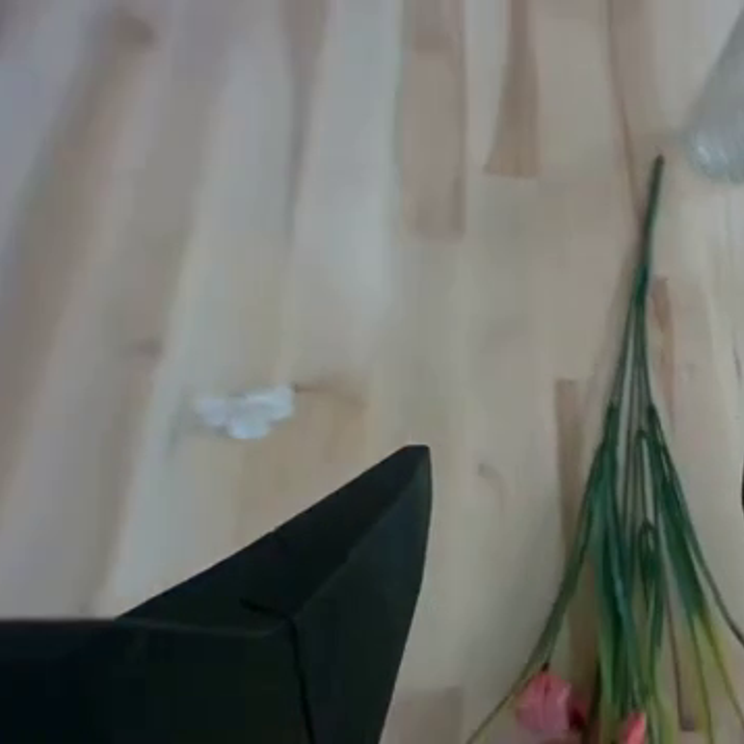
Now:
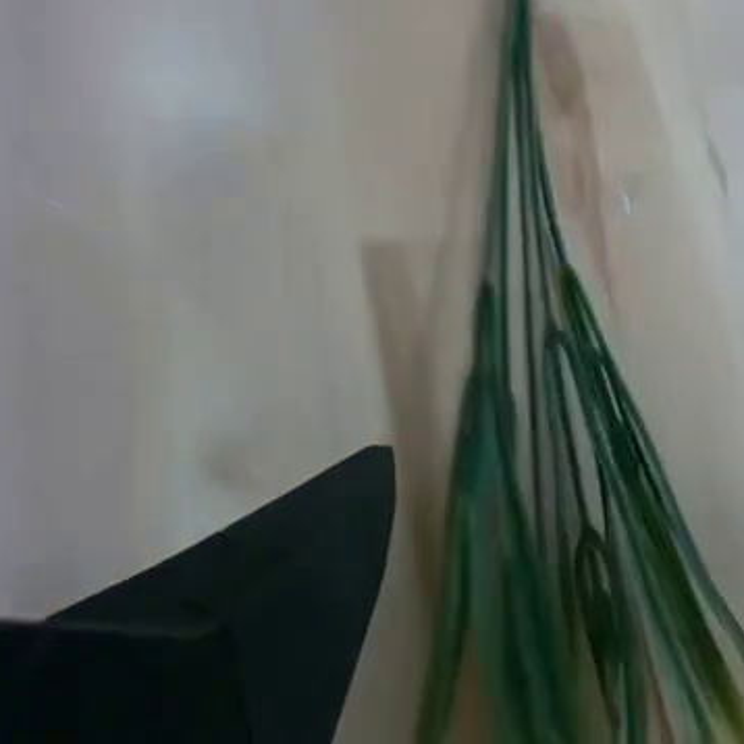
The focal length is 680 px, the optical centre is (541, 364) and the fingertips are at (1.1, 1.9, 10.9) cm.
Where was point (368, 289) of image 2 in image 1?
[555, 400]
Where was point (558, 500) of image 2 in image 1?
[634, 507]
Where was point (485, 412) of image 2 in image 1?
[605, 459]
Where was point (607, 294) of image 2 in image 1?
[670, 419]
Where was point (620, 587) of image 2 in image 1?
[658, 550]
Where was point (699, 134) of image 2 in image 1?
[730, 348]
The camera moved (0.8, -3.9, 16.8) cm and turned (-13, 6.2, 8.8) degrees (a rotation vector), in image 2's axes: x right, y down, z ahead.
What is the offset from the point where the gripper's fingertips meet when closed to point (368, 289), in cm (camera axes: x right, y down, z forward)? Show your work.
Match in image 1: (555, 400)
Lens distortion: small
Without the rotation = (555, 400) rotated by (13, -6.2, -8.8) degrees = (474, 248)
Shift in x = 474 - 368 = 106 px
Pixels from centre = 474 - 541 = -67 px
Depth = (focal length * move right - pixels from centre * move ahead) / shift = (680 * 0.8 - (-67) * 16.8) / 106 = (544 - (-1125.6)) / 106 = 1669.6 / 106 = 15.8 cm
Right of the camera = (x - centre x) * depth / focal length = (368 - 541) * 15.8 / 680 = -4.0 cm
Down from the camera = (y - centre y) * depth / focal length = (289 - 364) * 15.8 / 680 = -1.7 cm
From the fingertips = (right, down, depth) - fingertips = (-4.0, -1.7, 15.8) - (1.1, 1.9, 10.9) = (-5.1, -3.6, 4.9) cm
Between the fingers? no
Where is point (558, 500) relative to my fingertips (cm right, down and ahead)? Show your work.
Match in image 1: (634, 507)
Lens distortion: small
Without the rotation = (634, 507) rotated by (13, -6.2, -8.8) degrees = (567, 341)
Shift in y = 341 - 500 = -159 px
Pixels from centre = 341 - 364 = -23 px
Depth = (focal length * move down - pixels from centre * move ahead) / shift = (680 * (-3.9) - (-23) * 16.8) / (-159) = (-2652 - (-386.4)) / (-159) = -2265.6 / (-159) = 14.2 cm
Right of the camera = (x - centre x) * depth / focal length = (558 - 541) * 14.2 / 680 = 0.4 cm
Down from the camera = (y - centre y) * depth / focal length = (500 - 364) * 14.2 / 680 = 2.8 cm
From the fingertips = (right, down, depth) - fingertips = (0.4, 2.8, 14.2) - (1.1, 1.9, 10.9) = (-0.7, 0.9, 3.3) cm
Between the fingers? no
